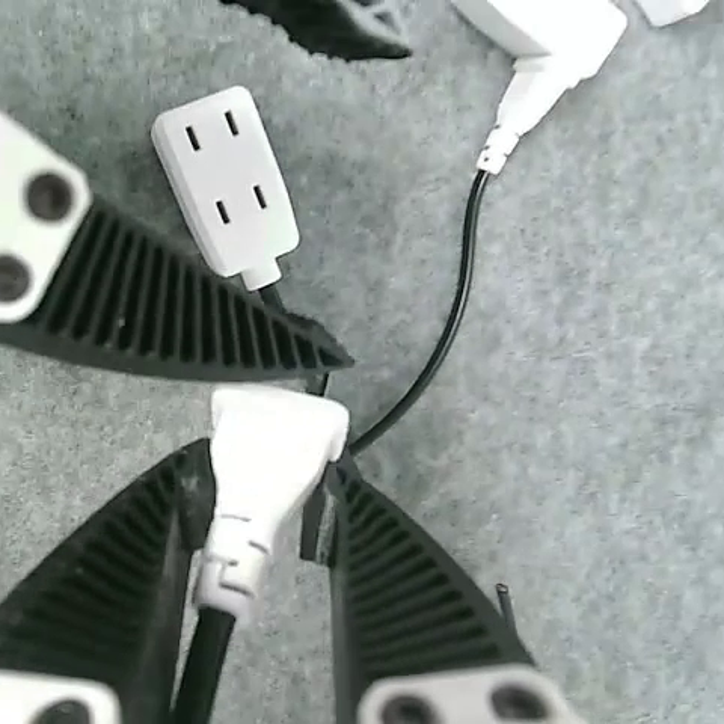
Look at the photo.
The white two-prong plug has a depth from the camera of 115 millimetres.
The real-world width of the white outlet socket is close to 31 millimetres.
End to end, the white outlet socket spans about 57 millimetres.
The distance from the white outlet socket near [223, 177] to the white two-prong plug near [272, 453] is 108 millimetres.
The z-distance from the camera to the white outlet socket is 197 millimetres.
